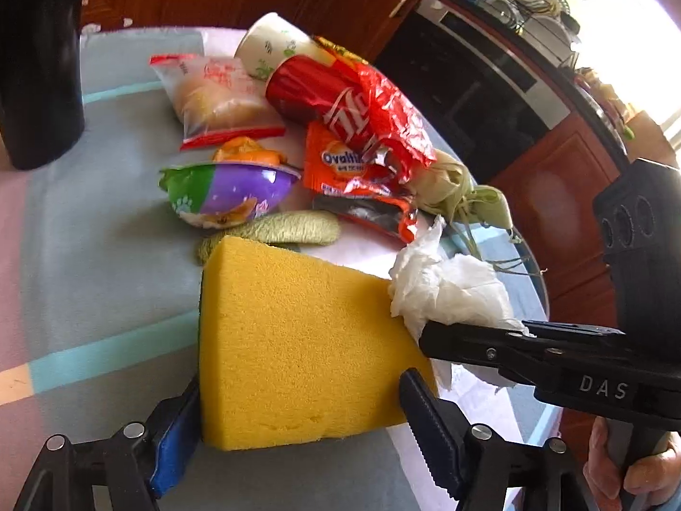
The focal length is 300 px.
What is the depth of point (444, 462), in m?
0.068
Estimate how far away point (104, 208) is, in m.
0.136
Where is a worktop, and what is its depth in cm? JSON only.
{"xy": [76, 284], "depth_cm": 11.6}
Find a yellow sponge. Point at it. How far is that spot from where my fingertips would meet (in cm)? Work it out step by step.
Where the fingertips would meet: pixel (306, 374), depth: about 13.1 cm
Yellow sponge: pixel (296, 351), depth: about 9.8 cm
Forward = object depth - fingertip depth = 9.8 - 13.1 = -3.3 cm
Right of the fingertips: about -0.3 cm
Down from the fingertips: about -1.7 cm
Distance = sqrt(forward^2 + right^2 + down^2) = sqrt((-3.3)^2 + (-0.3)^2 + (-1.7)^2) = 3.7 cm
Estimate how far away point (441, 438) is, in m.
0.073
